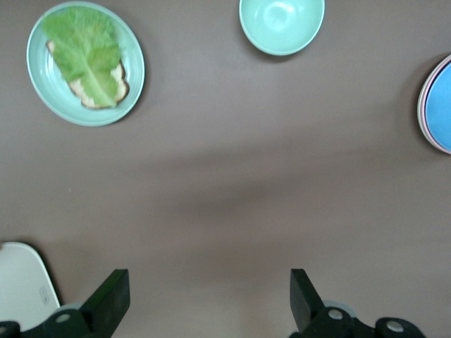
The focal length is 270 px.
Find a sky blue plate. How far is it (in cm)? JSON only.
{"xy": [52, 88], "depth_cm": 49.1}
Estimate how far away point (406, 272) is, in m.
0.611
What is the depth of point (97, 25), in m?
0.449
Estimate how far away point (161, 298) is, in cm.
61.7
